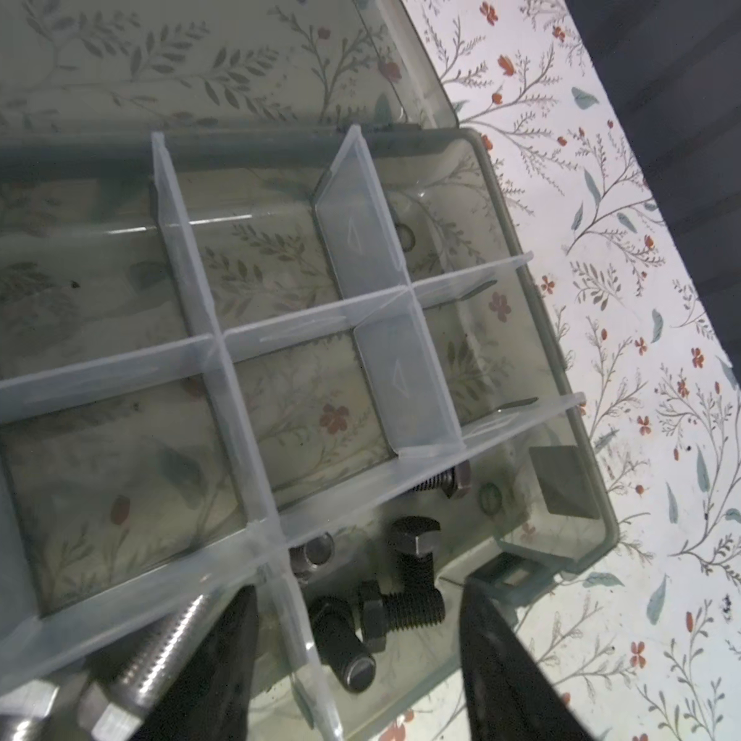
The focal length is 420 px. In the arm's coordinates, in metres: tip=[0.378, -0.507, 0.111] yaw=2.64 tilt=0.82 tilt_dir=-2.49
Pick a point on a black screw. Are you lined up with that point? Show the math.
Black screw: at (347, 657)
Spot straight below the gripper: (309, 583)
Offset right in the image ~ 0.022 m
Offset up in the image ~ -0.027 m
Image right, in the arm's axes = (cos(yaw), sin(yaw)) = (cos(2.64), sin(2.64)) = (-0.877, 0.481)
Image up, in the arm's axes = (-sin(yaw), cos(yaw)) = (-0.481, -0.877)
Move = offset right * image right + offset up * image up = 0.022 * (-0.877, 0.481) + (-0.027) * (-0.481, -0.877) = (-0.006, 0.034) m
Target = tip + move = (0.378, -0.507) + (-0.006, 0.034) = (0.372, -0.473) m
Length of the move = sqrt((-0.006)**2 + 0.034**2) = 0.035 m
Lined up (within 0.02 m)? 0.035 >= 0.02, so no
